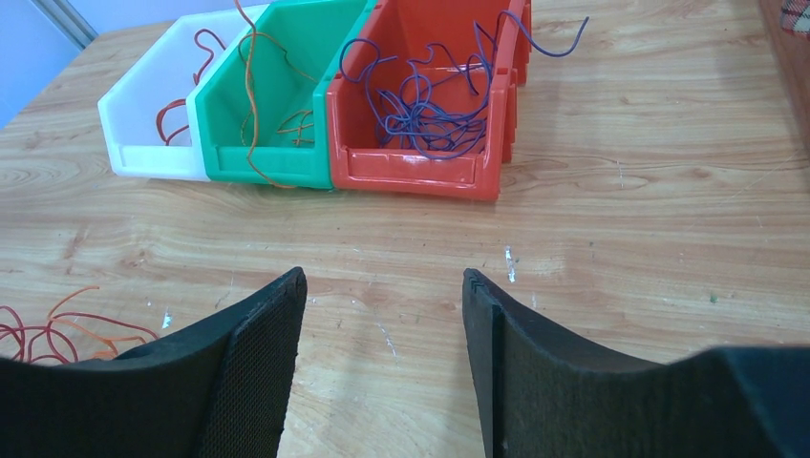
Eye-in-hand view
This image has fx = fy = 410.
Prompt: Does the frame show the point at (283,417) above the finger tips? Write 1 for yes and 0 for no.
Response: 0.

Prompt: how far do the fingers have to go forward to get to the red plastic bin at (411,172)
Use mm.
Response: 124 millimetres more.

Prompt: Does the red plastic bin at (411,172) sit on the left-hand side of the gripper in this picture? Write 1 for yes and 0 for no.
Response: 0

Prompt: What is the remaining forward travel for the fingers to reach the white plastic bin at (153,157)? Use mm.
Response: Around 202 millimetres to go.

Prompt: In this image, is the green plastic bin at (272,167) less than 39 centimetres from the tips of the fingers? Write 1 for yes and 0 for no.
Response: 1

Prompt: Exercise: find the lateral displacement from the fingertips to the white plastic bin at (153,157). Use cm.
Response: About 21.8 centimetres left, I think.

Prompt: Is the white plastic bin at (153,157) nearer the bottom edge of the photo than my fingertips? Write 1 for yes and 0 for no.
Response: 0.

